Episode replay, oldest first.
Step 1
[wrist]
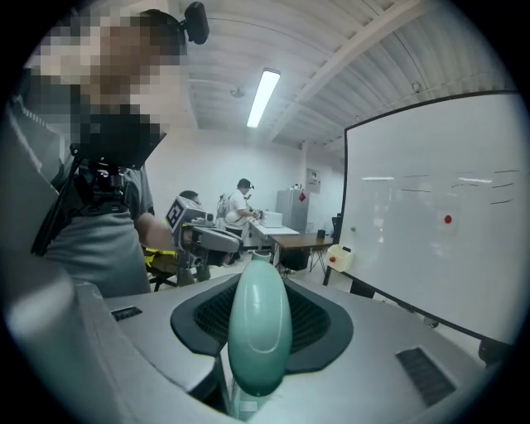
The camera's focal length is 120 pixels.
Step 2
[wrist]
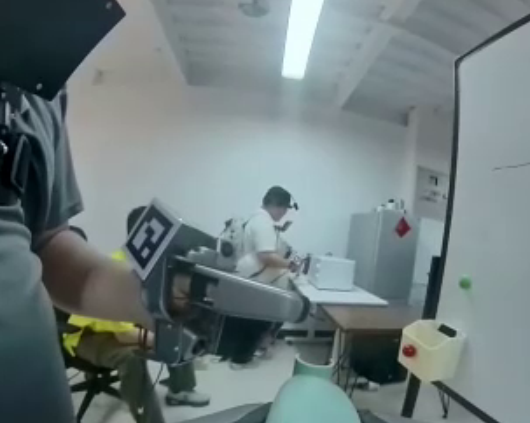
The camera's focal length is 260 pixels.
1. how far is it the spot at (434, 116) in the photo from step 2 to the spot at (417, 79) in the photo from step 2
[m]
0.91
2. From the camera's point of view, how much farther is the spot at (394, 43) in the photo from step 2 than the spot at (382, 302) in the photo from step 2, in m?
0.44
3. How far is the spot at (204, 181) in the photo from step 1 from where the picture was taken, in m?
3.06
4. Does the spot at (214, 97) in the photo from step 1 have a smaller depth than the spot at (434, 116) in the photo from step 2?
yep
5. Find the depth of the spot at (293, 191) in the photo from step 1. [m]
2.94
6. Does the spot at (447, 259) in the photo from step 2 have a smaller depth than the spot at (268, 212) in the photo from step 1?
yep
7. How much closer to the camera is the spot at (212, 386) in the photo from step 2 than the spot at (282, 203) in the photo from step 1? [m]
1.20
